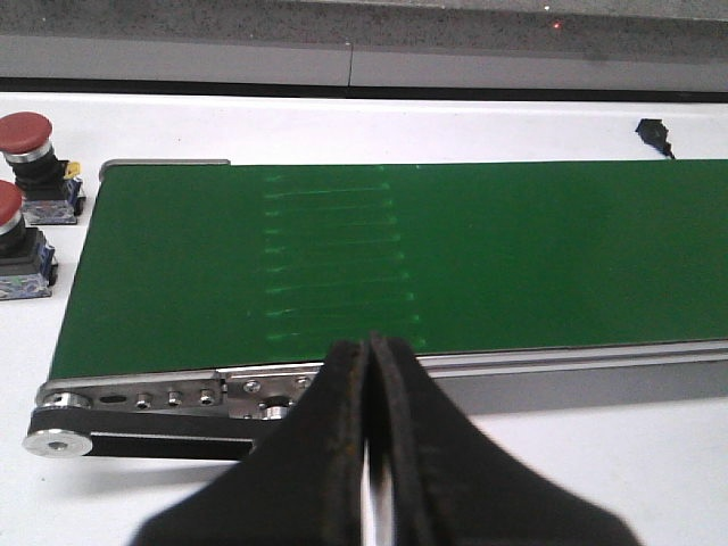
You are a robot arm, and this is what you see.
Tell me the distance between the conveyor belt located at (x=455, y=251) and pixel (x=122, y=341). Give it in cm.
18.7

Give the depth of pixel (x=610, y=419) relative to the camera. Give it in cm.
34.6

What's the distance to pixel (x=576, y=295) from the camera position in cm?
31.7

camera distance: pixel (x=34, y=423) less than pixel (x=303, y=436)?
No

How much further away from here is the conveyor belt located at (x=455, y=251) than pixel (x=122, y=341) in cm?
5.9

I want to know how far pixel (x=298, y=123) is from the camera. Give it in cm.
51.5

